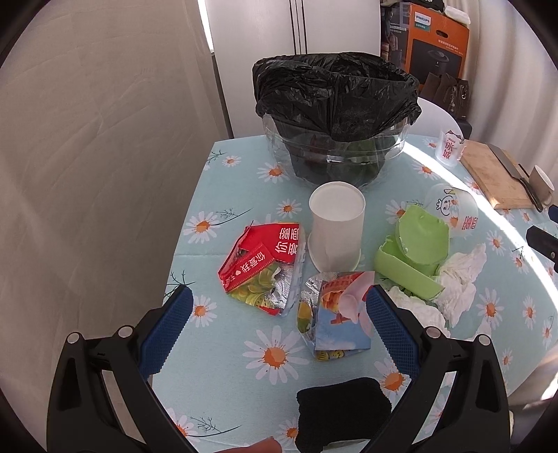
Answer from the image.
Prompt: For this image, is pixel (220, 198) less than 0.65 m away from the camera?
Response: yes

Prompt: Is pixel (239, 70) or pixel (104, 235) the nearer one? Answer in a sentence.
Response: Weighing pixel (239, 70) against pixel (104, 235) for camera distance, the nearer is pixel (104, 235).

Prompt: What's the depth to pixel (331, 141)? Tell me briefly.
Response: Pixel (331, 141) sits 0.229 m from the camera.

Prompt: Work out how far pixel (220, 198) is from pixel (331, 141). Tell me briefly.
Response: The distance of pixel (220, 198) from pixel (331, 141) is about 0.202 m.

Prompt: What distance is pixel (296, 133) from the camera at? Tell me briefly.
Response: The camera is separated from pixel (296, 133) by 0.244 m.

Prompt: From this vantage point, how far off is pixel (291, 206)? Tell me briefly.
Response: The depth at pixel (291, 206) is 0.317 m.

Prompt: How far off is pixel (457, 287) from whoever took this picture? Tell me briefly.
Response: Pixel (457, 287) lies at roughly 0.173 m from the camera.

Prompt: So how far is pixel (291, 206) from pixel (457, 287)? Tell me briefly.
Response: Pixel (291, 206) and pixel (457, 287) sit about 0.253 m from each other.

